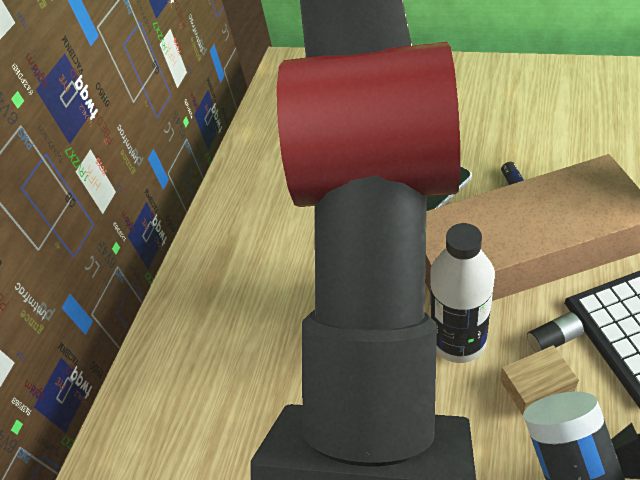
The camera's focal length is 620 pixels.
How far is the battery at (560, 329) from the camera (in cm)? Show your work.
Actual size ≈ 5.5 cm
Edge pixels: (530, 345), (579, 320)
Size in the image = √((579 - 530)² + (345 - 320)²) = 55 px
Depth = focal length · actual size / size in the image = 620 · 5.5 / 55 = 62.0 cm
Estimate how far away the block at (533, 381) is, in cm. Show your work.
Actual size ≈ 6.2 cm
Edge pixels: (509, 392), (568, 366)
Size in the image = √((568 - 509)² + (392 - 366)²) = 64 px
Depth = focal length · actual size / size in the image = 620 · 6.2 / 64 = 60.1 cm
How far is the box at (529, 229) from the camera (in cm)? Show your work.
Actual size ≈ 11.7 cm
Edge pixels: (515, 183), (547, 282)
Size in the image = √((547 - 515)² + (282 - 183)²) = 104 px
Depth = focal length · actual size / size in the image = 620 · 11.7 / 104 = 69.8 cm
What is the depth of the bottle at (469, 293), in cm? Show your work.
Actual size ≈ 5.5 cm
Edge pixels: (431, 293), (492, 293)
Size in the image = 492 - 431 = 61 px
Depth = focal length · actual size / size in the image = 620 · 5.5 / 61 = 55.9 cm
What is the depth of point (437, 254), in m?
0.668
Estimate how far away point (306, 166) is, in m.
0.208
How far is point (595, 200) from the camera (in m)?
0.681
